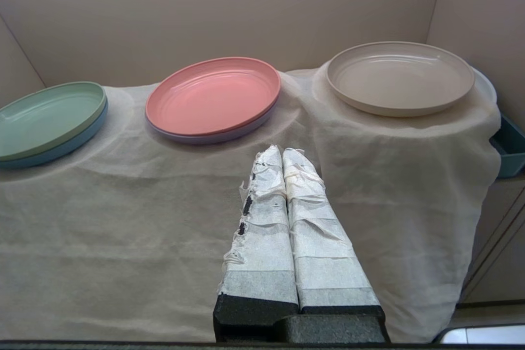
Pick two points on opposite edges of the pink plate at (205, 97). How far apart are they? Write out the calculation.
True span: about 19.7 cm
Endpoints: (145, 109), (279, 84)
Span in the image = sqrt((279 - 145)^2 + (109 - 84)^2) = 136 px
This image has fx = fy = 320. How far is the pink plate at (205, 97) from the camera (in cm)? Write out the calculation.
Depth = focal length * true span / span in the image = 320 * 19.7 / 136 = 46.4 cm
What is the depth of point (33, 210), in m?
0.397
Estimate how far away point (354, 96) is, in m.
0.460
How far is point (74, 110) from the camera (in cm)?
50.8
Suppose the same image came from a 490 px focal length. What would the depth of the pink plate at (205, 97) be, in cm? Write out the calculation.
Depth = focal length * true span / span in the image = 490 * 19.7 / 136 = 71.0 cm
